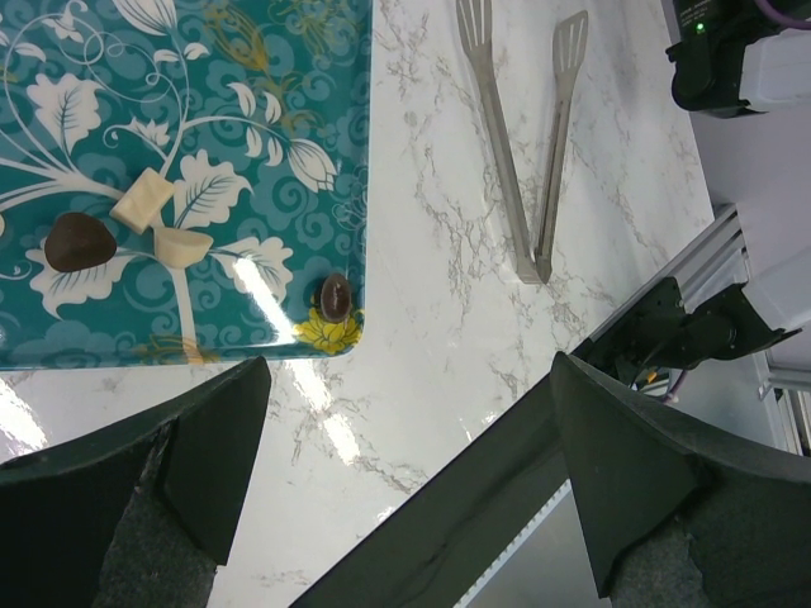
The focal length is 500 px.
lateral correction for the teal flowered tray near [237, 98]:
left 4.5 inches
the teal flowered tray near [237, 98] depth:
13.0 inches
